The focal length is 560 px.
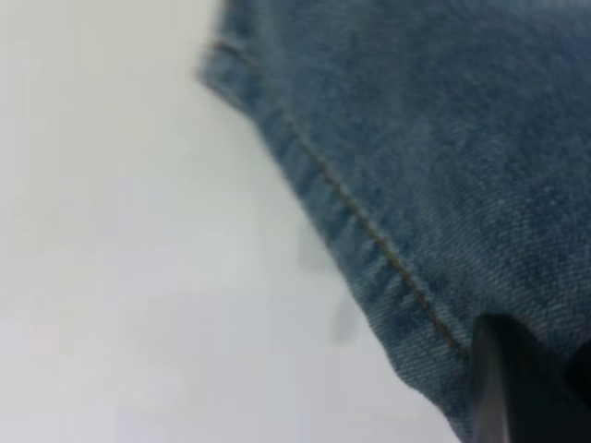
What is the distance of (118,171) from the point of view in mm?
256

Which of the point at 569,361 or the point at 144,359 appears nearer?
the point at 569,361

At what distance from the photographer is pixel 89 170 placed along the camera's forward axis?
0.261 metres

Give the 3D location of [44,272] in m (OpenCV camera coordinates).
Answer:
(-0.128, 0.022, 0.284)

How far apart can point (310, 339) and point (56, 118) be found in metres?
0.152

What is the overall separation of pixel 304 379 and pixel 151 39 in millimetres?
159

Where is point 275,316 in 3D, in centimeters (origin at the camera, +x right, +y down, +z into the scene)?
(-1.1, 3.8, 24.7)

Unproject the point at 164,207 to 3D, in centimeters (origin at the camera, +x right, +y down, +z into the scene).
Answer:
(-6.1, -0.9, 25.3)

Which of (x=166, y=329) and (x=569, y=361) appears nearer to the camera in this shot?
(x=569, y=361)

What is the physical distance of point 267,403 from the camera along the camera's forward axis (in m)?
0.258

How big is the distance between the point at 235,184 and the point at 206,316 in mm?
64

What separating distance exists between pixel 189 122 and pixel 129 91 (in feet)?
0.101

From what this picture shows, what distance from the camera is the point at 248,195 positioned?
0.780 feet

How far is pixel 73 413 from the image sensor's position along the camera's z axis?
299 mm

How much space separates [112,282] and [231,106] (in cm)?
10.6

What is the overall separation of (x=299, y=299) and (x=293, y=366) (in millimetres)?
32

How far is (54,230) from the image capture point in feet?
0.906

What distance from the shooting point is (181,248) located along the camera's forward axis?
255 millimetres

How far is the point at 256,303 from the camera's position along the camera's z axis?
0.815 ft

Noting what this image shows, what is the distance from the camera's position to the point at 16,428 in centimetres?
31.6
